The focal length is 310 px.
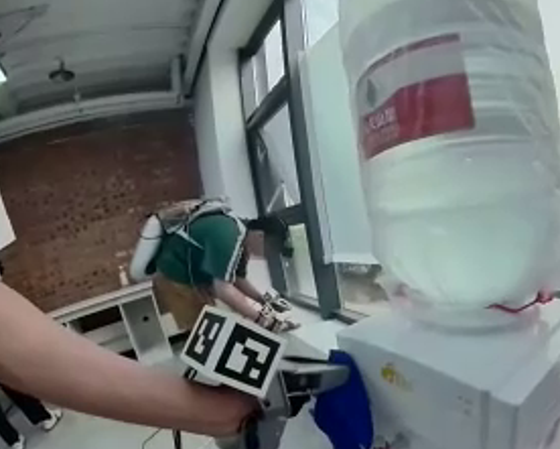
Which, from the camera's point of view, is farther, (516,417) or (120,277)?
(120,277)

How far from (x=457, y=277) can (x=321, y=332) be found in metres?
1.497

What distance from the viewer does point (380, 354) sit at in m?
0.327

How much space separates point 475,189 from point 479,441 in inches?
9.89

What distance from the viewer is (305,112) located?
1929mm

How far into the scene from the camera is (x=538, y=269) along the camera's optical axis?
246mm

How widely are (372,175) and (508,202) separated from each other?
16.3 cm

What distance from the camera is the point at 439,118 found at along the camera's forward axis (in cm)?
27.4

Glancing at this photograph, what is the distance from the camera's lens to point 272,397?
288 millimetres

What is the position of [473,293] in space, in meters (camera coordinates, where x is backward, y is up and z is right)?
(-0.290, -0.069, 0.213)

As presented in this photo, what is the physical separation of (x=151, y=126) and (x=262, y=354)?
3751 mm

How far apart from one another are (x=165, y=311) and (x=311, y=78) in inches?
102.18

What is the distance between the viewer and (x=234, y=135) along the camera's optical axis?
2.774 m

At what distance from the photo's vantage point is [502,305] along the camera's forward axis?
29.3 centimetres

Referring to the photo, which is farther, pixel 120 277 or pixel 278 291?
pixel 120 277

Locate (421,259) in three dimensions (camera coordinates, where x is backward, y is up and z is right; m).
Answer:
(-0.317, -0.033, 0.154)

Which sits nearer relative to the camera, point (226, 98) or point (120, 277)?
point (226, 98)

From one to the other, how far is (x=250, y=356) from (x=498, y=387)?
0.780ft

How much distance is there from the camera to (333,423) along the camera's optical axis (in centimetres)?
35.6

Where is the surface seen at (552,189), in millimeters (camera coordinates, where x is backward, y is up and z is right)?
(-238, 55, 266)

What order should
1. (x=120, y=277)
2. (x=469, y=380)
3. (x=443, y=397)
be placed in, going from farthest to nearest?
(x=120, y=277)
(x=443, y=397)
(x=469, y=380)

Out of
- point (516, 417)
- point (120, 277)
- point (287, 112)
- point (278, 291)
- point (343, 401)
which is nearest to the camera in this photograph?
point (516, 417)

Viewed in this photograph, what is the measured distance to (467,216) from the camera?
269 mm
